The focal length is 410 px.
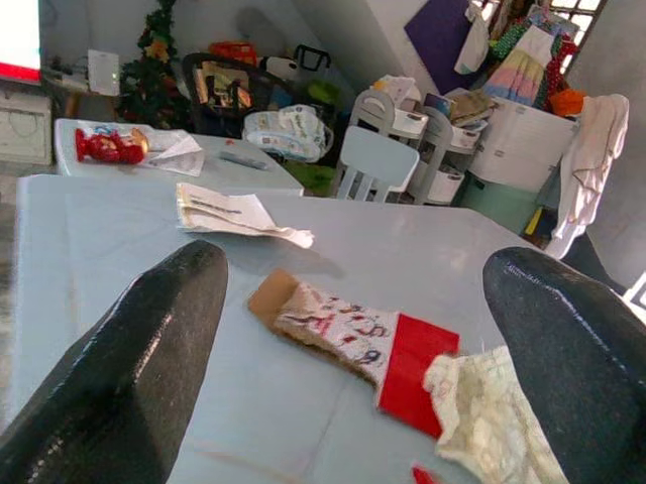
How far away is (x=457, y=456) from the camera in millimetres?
251

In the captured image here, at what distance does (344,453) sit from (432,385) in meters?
0.086

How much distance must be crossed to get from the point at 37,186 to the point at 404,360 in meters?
0.373

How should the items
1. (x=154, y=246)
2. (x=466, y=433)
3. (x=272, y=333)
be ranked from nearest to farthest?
(x=466, y=433), (x=272, y=333), (x=154, y=246)

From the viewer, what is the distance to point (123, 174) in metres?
1.106

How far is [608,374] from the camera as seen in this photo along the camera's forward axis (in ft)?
0.209

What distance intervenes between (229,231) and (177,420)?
350 millimetres

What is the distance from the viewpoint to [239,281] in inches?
14.15

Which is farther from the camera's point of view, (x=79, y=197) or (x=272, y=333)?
(x=79, y=197)

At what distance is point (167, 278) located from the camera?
0.240ft

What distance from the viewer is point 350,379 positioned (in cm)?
29.1

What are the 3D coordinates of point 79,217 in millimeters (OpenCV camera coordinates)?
(-217, -17, 369)

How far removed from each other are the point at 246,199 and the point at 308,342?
259 mm

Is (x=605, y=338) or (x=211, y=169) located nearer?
(x=605, y=338)

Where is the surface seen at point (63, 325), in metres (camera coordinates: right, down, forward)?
(-0.162, 0.057, 0.259)

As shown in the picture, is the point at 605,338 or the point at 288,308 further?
the point at 288,308

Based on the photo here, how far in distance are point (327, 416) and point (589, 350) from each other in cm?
21.5

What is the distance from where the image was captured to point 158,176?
1.162 metres

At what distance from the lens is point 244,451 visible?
22.0 cm

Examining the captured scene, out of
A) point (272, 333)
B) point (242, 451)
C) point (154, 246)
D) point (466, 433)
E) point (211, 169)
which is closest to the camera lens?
point (242, 451)

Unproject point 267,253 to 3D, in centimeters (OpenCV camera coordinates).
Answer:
(-5.3, 1.8, 41.8)

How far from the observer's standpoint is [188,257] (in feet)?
0.280

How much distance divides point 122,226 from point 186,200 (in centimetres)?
7.9
